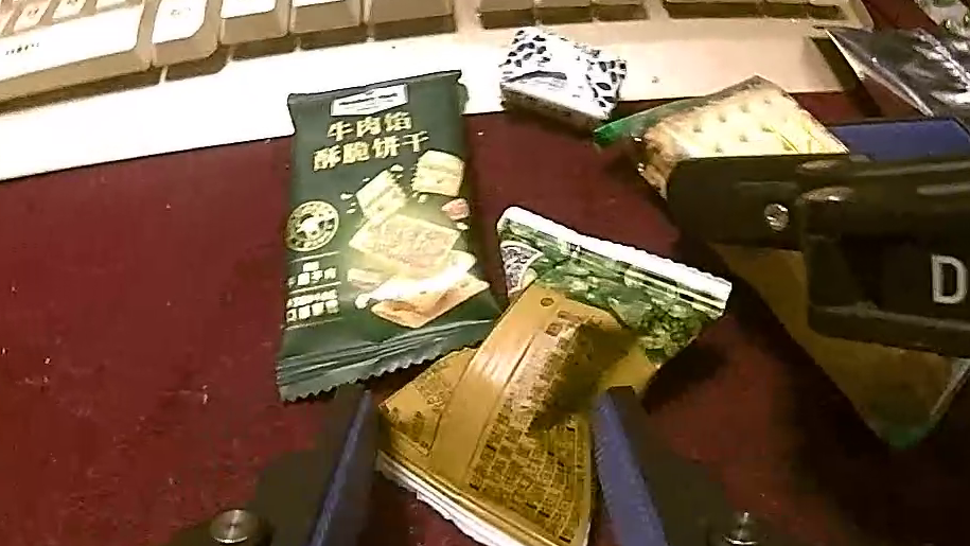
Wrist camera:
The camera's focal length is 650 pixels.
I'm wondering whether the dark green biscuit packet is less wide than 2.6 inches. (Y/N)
Y.
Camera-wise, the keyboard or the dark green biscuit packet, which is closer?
The dark green biscuit packet.
